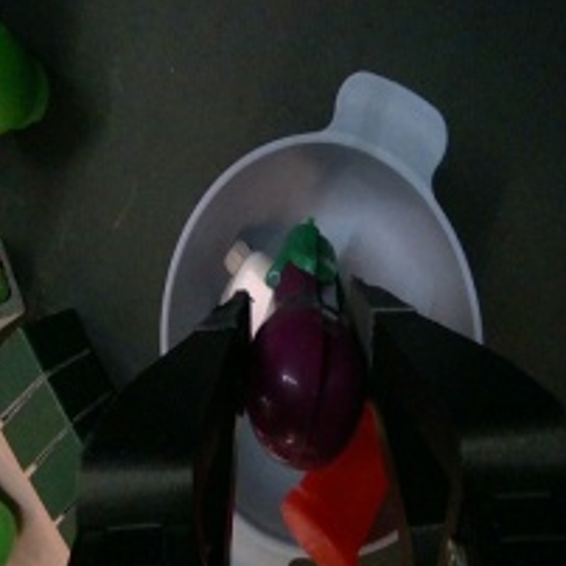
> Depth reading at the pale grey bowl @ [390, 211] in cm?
Maybe 17.6 centimeters.
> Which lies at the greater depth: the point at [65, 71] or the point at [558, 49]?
The point at [65, 71] is further.
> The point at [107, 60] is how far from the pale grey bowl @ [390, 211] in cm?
It's about 15.0 centimeters.
